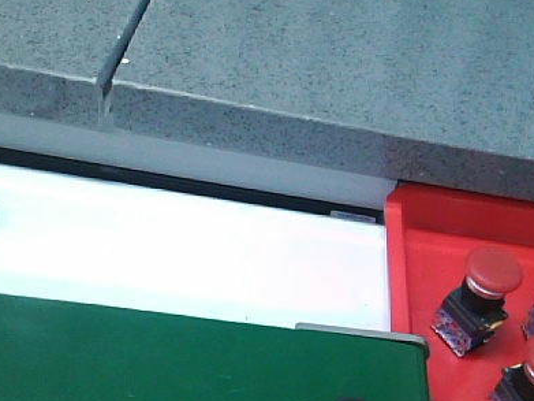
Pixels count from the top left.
How far off is the red button at [493, 270] from whoever took this picture?
Roughly 43.0 cm from the viewpoint.
open gripper how much for the red button at [493, 270]?
I'd put it at 3.5 cm.
